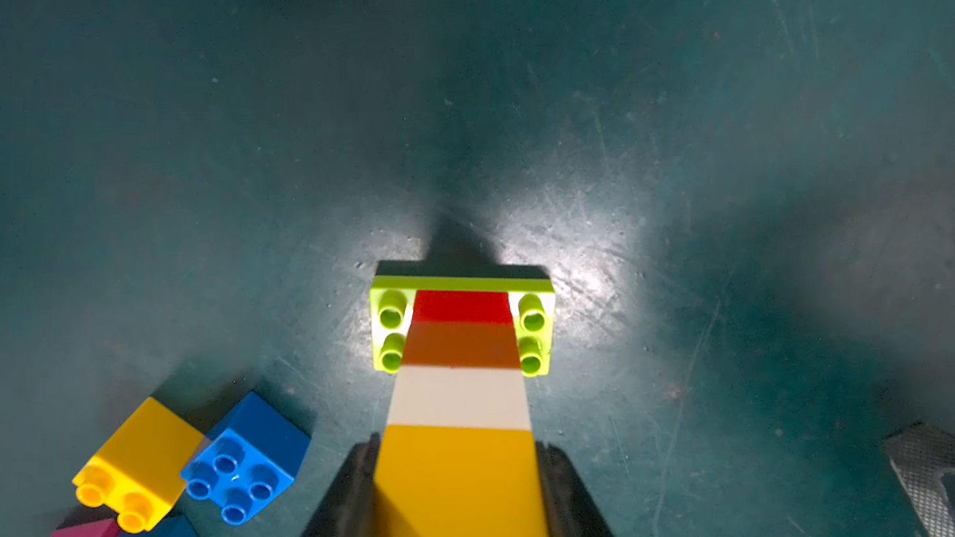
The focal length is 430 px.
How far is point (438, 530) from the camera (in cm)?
7.3
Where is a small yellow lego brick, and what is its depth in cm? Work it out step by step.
Pixel: (128, 477)
Opposite edges: (106, 442), (179, 496)
Apparent span = √((179 - 106)² + (496 - 442)²) = 91 px
Real span ≈ 3.1 cm
Depth = focal length × real span / apparent span = 430 × 3.1 / 91 = 14.6 cm
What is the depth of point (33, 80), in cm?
13.2
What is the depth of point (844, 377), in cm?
15.9
